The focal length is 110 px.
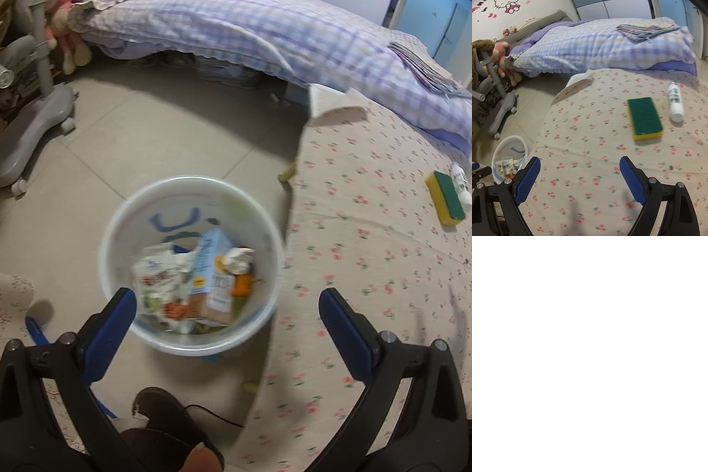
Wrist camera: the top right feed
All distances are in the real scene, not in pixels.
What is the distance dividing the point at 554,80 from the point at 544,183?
108.8 cm

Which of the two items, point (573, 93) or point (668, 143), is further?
point (573, 93)

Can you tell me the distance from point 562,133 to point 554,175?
3.98 inches

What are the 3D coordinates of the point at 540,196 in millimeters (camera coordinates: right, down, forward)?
(-101, 163, 175)

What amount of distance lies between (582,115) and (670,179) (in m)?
0.243

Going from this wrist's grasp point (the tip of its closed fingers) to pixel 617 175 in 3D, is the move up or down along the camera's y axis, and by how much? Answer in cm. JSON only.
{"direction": "down", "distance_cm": 5.2}

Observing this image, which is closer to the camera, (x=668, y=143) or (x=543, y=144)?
(x=668, y=143)

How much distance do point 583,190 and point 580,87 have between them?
0.293 meters

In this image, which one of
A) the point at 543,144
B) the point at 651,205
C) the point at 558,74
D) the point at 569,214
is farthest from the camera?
the point at 558,74

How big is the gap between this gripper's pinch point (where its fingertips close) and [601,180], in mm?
86

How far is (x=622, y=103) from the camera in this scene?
0.268 metres

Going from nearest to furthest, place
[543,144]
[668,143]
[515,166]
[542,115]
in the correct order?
1. [668,143]
2. [543,144]
3. [515,166]
4. [542,115]

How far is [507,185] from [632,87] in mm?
328

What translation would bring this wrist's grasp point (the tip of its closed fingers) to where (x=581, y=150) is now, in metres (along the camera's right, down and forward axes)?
(-0.008, 0.018, 0.096)

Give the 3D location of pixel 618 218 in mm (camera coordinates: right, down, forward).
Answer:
(52, 164, 125)

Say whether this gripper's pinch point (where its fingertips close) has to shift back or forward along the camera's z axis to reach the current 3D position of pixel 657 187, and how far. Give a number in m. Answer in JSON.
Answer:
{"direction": "back", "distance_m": 0.067}

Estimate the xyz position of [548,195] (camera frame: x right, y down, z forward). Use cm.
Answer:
(-8.1, 15.4, 17.4)

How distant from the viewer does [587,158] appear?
0.680ft

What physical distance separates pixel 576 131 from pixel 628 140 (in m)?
0.115

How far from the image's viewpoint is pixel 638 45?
0.265 meters

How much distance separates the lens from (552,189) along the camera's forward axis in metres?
0.181

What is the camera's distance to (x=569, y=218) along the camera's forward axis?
0.454 ft

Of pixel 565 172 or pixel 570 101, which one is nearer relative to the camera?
pixel 565 172

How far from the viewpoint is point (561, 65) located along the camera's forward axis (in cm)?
58.5

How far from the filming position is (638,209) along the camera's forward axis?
0.413ft

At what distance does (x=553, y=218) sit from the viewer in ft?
0.460

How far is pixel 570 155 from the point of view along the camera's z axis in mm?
219
